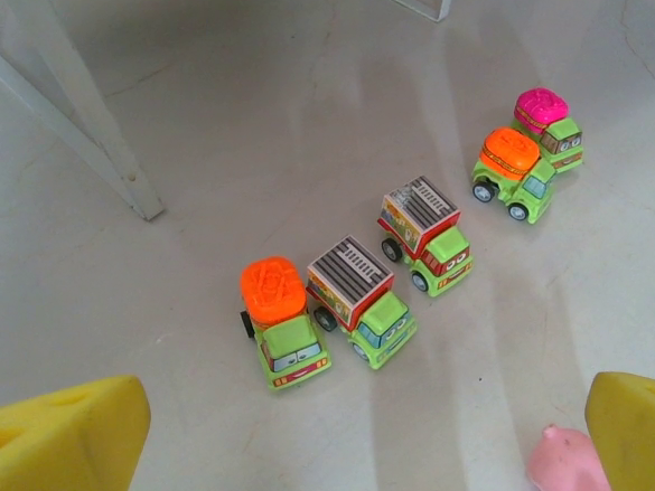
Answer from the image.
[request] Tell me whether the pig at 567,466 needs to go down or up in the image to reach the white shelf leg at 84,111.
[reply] up
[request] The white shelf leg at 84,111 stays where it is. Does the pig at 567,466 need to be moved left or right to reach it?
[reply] left
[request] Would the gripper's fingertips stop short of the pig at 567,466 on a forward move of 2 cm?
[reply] yes
